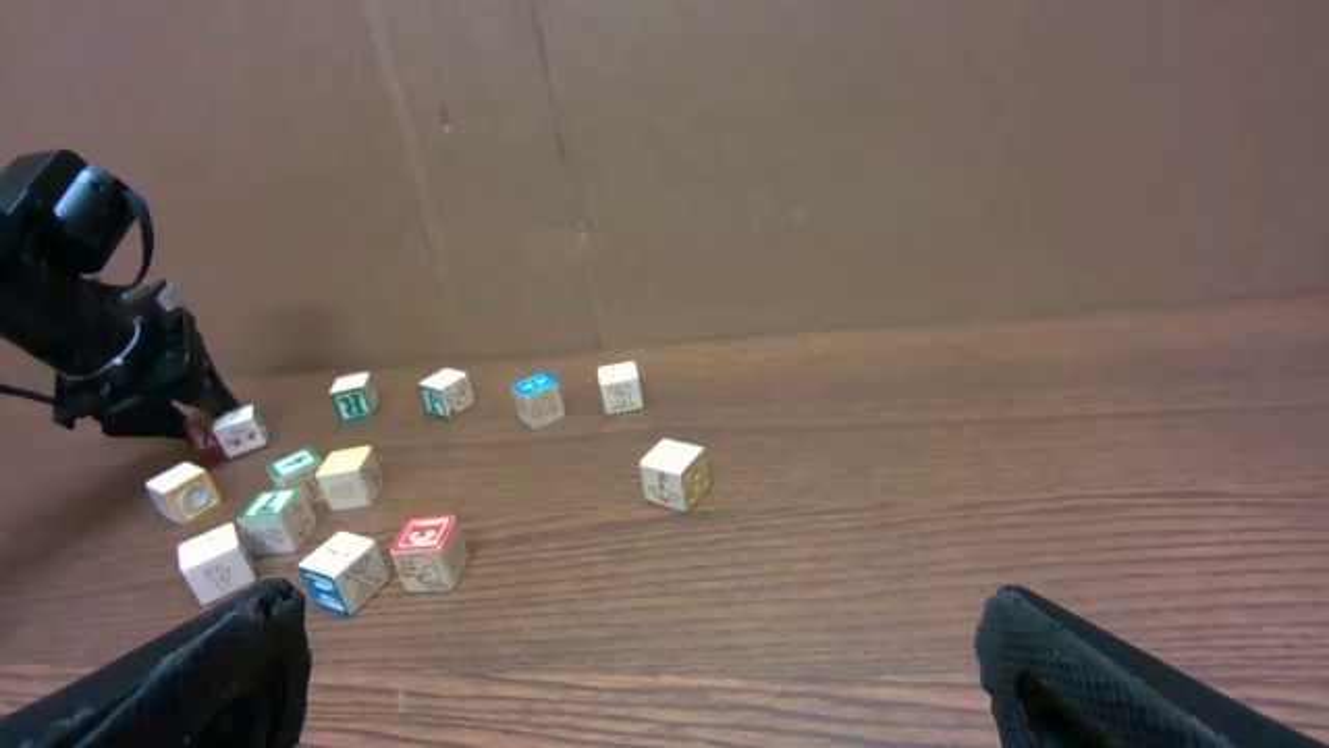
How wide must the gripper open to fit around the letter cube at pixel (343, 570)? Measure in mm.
About 42mm.
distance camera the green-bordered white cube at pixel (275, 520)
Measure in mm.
About 417mm.
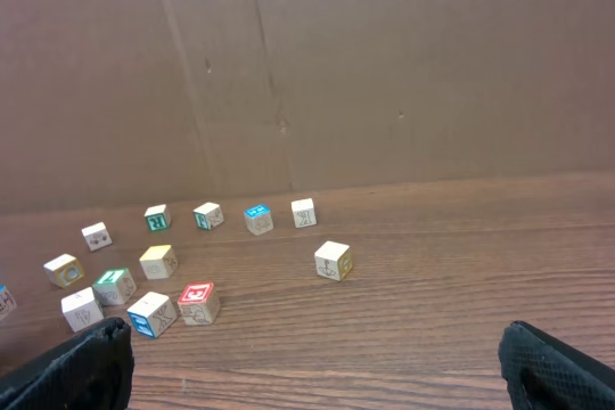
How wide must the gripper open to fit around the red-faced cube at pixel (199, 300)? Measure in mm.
About 39mm.
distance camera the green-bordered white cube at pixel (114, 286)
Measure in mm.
About 417mm.
